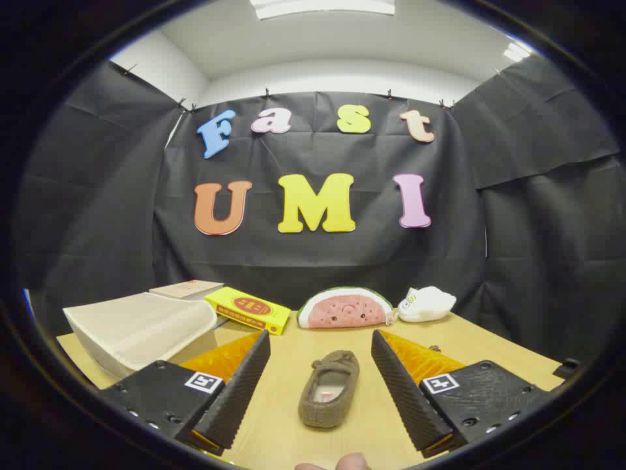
The spot at pixel (327, 168) has a depth from the camera of 99.3 centimetres.
In this image, the depth of the spot at pixel (283, 149) is roughly 101.9 centimetres.
The range from the camera to the spot at pixel (302, 152) is 100.9 centimetres.
The estimated depth of the spot at pixel (460, 308) from the camera is 80.7 centimetres.
The segment joining the spot at pixel (365, 271) and the spot at pixel (327, 168) has a length of 59.5 centimetres.
